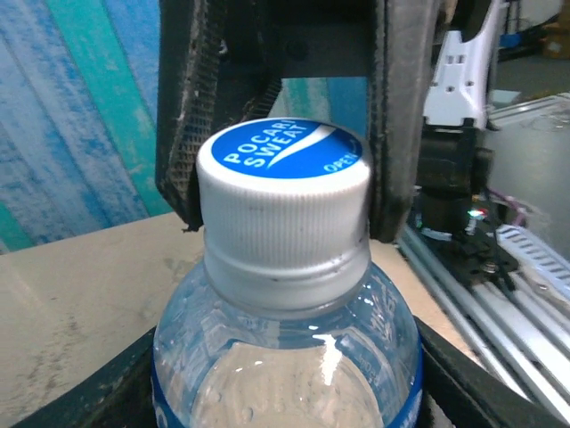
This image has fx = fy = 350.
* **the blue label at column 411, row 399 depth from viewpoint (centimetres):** 6.7
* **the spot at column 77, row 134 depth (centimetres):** 61.2
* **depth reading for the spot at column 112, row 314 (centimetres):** 44.7
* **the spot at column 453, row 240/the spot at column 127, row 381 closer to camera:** spot at column 127, row 381
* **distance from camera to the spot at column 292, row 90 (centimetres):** 63.8
